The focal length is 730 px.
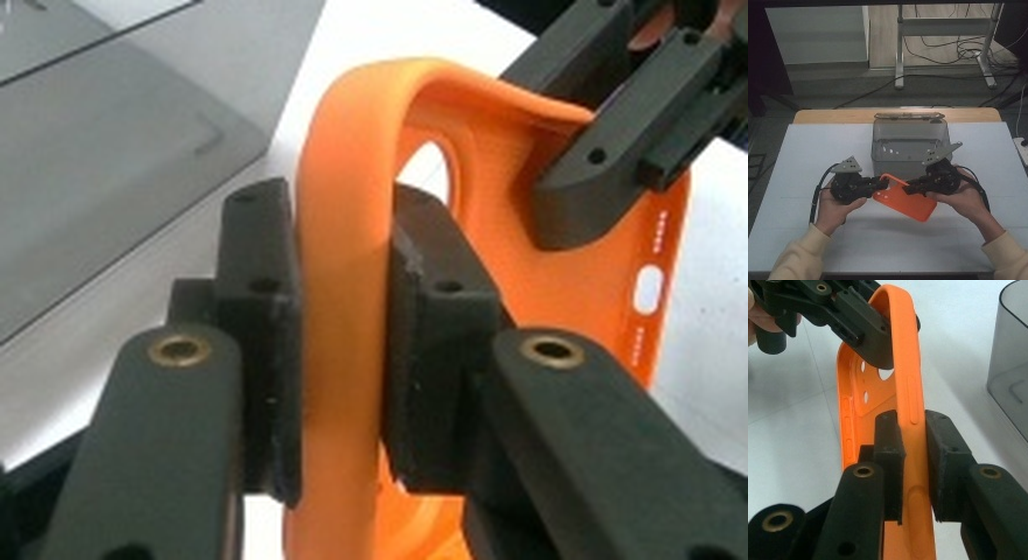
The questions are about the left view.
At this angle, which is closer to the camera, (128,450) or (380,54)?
(128,450)

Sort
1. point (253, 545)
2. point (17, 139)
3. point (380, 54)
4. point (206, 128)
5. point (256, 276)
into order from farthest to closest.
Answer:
1. point (380, 54)
2. point (206, 128)
3. point (253, 545)
4. point (17, 139)
5. point (256, 276)

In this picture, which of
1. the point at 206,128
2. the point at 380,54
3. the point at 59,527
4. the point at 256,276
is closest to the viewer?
the point at 59,527

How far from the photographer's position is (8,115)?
5.66 inches

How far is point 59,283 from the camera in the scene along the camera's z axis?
0.215 metres

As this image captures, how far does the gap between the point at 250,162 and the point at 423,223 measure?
0.213 m

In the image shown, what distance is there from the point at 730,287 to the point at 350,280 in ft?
1.103

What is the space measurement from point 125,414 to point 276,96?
22.9 centimetres

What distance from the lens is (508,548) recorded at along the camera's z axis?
76 millimetres

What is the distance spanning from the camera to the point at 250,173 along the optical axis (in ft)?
1.001

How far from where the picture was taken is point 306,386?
0.309ft

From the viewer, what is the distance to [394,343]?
3.58 inches

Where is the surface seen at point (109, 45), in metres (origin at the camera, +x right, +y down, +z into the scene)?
(-0.060, -0.053, 0.159)

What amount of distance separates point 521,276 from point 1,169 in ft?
0.430

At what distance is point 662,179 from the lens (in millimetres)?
183

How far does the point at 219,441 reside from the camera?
0.061 m

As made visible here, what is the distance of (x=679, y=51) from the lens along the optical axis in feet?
0.611

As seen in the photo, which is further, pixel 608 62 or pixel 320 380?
pixel 608 62

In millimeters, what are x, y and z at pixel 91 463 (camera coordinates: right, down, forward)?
(-23, 15, 57)

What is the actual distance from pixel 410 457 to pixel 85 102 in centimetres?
12.3

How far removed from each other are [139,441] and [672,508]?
0.139ft

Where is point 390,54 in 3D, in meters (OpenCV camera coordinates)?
(0.008, -0.126, 0.419)

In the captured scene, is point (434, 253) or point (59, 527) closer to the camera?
point (59, 527)
